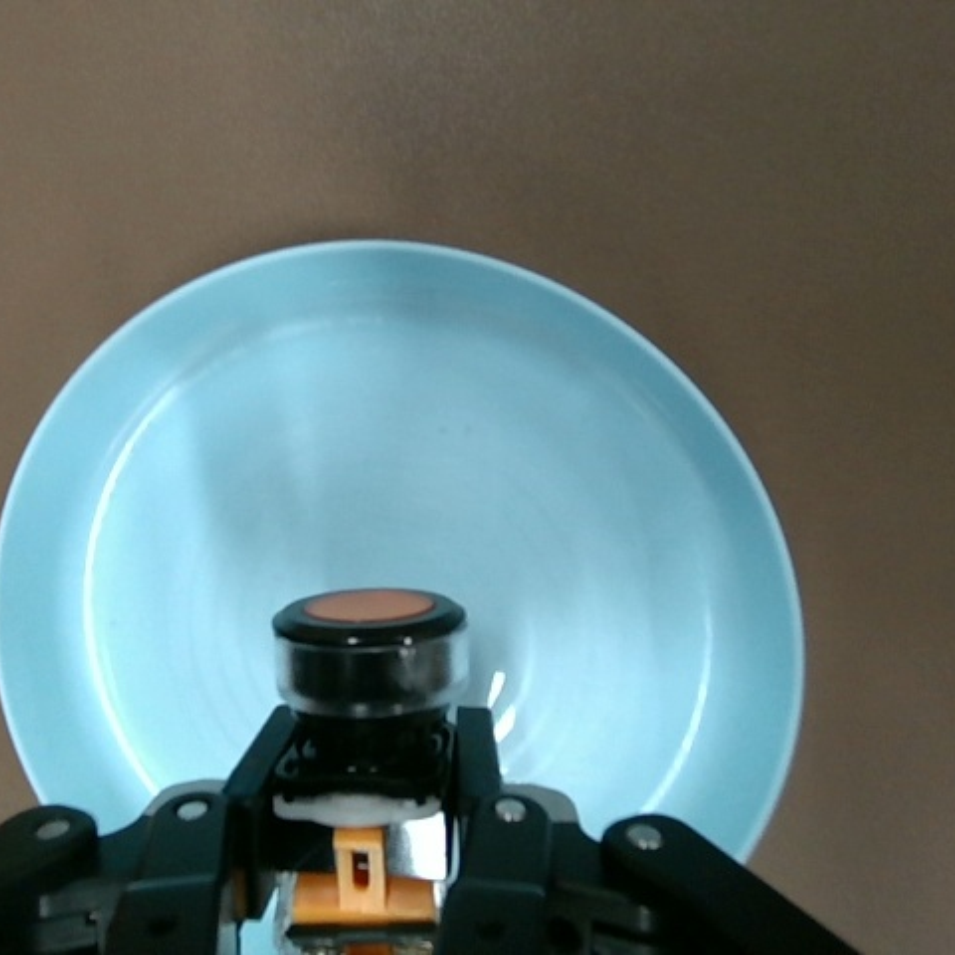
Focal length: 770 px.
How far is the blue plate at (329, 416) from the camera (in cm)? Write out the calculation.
True size ≈ 17.6 cm
Edge pixels: (1, 524), (786, 558)
Size in the image = √((786 - 1)² + (558 - 524)²) = 786 px
Depth = focal length × true size / size in the image = 770 × 17.6 / 786 = 17.2 cm
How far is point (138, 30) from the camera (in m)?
0.178
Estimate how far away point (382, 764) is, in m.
0.130
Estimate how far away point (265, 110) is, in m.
0.176
